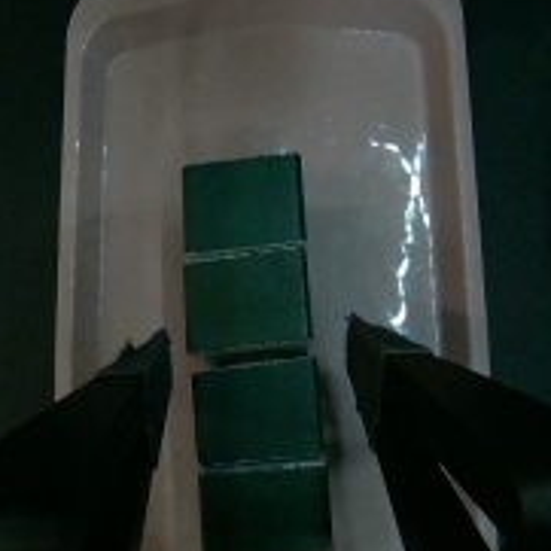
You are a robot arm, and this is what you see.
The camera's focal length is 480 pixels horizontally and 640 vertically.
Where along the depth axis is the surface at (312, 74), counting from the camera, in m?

~0.207 m

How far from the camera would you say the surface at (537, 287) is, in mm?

~199 mm

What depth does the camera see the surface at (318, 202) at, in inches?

~7.9 in

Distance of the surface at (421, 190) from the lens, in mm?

~202 mm

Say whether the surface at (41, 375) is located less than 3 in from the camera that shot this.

no

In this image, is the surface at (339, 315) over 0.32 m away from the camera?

no

